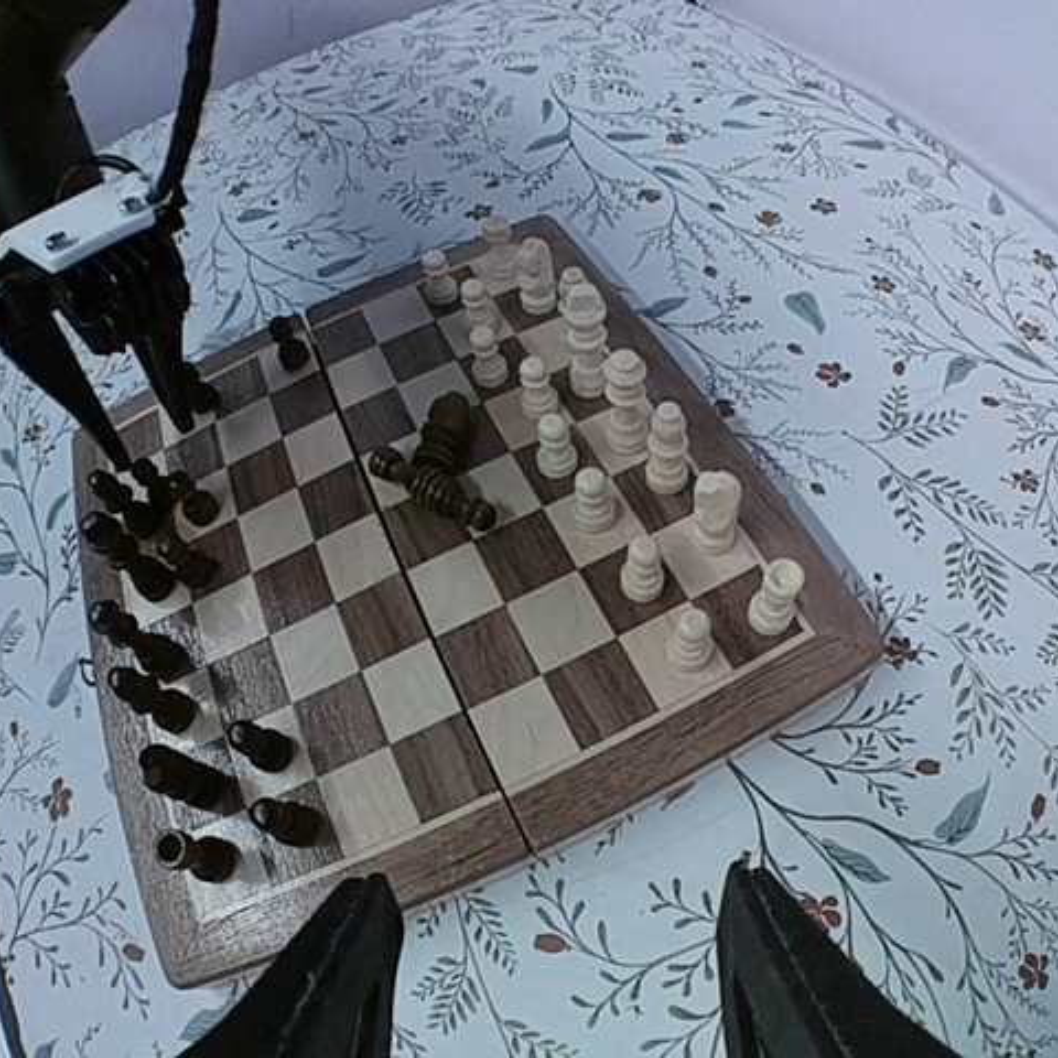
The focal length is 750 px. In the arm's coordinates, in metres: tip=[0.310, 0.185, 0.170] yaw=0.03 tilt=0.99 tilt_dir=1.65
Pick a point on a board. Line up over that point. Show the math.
Board: at (527, 710)
Spot straight below the gripper: (597, 923)
Error right in the picture ≈ -0.020 m
Error up in the picture ≈ 0.072 m
Picture right, in the arm's axes = (cos(yaw), sin(yaw)) = (cos(0.03), sin(0.03)) = (1.000, 0.030)
Picture up, in the arm's axes = (-sin(yaw), cos(yaw)) = (-0.030, 1.000)
Move = error right · picture right + error up · picture up = -0.020 · (1.000, 0.030) + 0.072 · (-0.030, 1.000) = (-0.022, 0.071) m
Goal = tip + move = (0.310, 0.185) + (-0.022, 0.071) = (0.288, 0.256) m
Distance to move = √((-0.022)² + 0.071²) = 0.074 m
Lined up to begin with (within 0.02 m)? 0.074 ≥ 0.02, so no
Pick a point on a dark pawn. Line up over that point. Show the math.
Dark pawn: at (258, 743)
Spot straight below the gripper: (597, 923)
Error right in the picture ≈ -0.109 m
Error up in the picture ≈ 0.056 m
Picture right, in the arm's axes = (cos(yaw), sin(yaw)) = (cos(0.03), sin(0.03)) = (1.000, 0.030)
Picture up, in the arm's axes = (-sin(yaw), cos(yaw)) = (-0.030, 1.000)
Move = error right · picture right + error up · picture up = -0.109 · (1.000, 0.030) + 0.056 · (-0.030, 1.000) = (-0.111, 0.053) m
Goal = tip + move = (0.310, 0.185) + (-0.111, 0.053) = (0.199, 0.238) m
Distance to move = √((-0.111)² + 0.053²) = 0.123 m
Lined up to begin with (within 0.02 m)? 0.123 ≥ 0.02, so no
